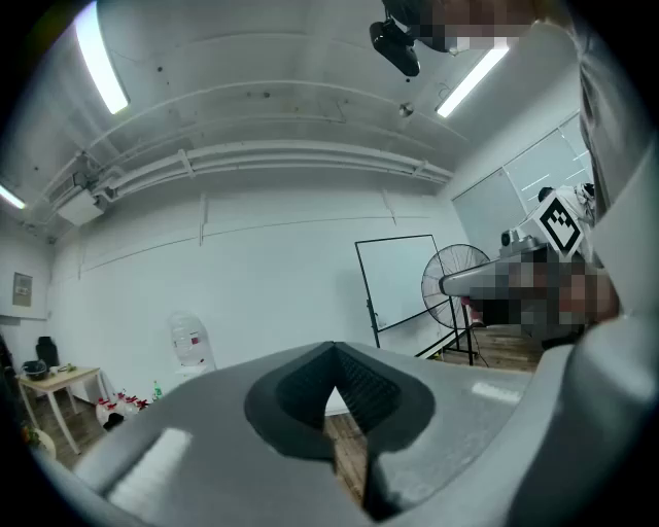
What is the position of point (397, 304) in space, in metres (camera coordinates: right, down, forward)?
(0.657, 0.390, 1.432)

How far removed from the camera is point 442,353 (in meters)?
1.711

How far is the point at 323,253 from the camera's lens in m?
1.700

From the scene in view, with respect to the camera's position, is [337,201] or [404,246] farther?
[337,201]

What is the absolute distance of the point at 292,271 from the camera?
157.0 cm

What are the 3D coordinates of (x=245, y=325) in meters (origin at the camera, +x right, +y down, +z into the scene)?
(-0.822, 0.590, 1.326)

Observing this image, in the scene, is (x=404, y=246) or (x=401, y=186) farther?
(x=401, y=186)

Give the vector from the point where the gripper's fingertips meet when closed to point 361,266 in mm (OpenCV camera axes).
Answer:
(282, -40, 1328)

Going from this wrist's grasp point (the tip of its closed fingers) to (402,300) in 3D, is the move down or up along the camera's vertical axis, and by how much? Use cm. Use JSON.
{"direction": "down", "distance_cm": 30.2}

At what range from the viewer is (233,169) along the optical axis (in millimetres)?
1306

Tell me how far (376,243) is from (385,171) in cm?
111.9

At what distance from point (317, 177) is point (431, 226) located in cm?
198.8

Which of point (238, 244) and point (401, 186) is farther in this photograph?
point (401, 186)

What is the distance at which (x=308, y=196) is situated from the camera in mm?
1844

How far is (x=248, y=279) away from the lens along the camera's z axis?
4.702ft

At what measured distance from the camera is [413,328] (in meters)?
1.756

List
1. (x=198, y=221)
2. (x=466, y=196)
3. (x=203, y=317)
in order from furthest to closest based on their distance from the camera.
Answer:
(x=466, y=196) > (x=198, y=221) > (x=203, y=317)

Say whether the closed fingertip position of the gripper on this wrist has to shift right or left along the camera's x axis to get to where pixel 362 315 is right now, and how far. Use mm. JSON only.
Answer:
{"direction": "right", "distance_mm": 344}

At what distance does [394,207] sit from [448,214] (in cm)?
118.8

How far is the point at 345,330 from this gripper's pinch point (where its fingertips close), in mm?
1598

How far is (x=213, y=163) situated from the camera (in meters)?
1.164

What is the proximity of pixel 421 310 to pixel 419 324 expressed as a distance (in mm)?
471

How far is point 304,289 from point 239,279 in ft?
2.178

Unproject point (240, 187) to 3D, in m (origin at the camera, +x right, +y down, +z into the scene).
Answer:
(-1.118, -0.950, 1.642)

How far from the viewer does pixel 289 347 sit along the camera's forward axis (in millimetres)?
1387

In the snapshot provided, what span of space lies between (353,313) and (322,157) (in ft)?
5.680

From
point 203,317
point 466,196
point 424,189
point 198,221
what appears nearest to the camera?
point 203,317
